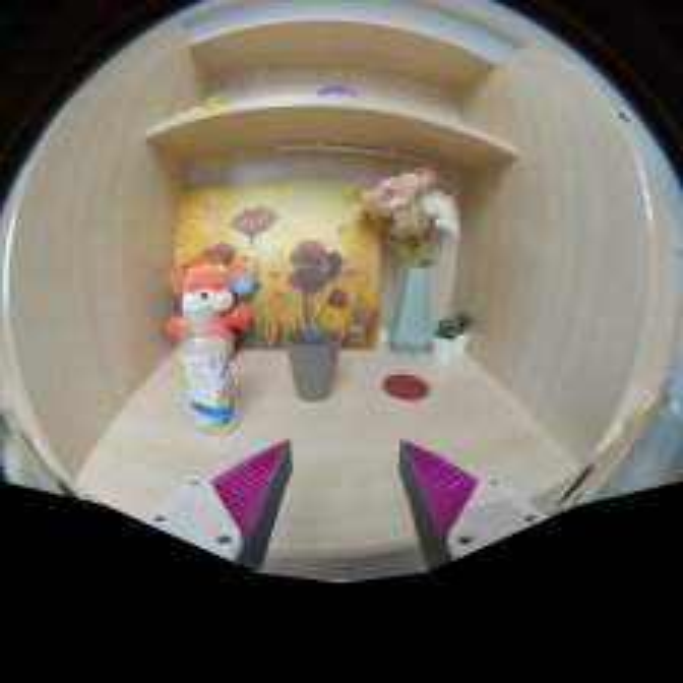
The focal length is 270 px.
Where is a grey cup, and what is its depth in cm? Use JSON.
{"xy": [315, 367], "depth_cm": 39.6}
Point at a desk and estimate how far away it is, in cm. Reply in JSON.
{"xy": [336, 428], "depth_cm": 37.2}
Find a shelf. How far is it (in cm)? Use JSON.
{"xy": [330, 129], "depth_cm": 42.6}
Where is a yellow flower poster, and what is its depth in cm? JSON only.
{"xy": [294, 257], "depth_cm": 57.1}
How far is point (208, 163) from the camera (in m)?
0.52
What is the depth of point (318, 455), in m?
0.32
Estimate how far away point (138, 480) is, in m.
0.22
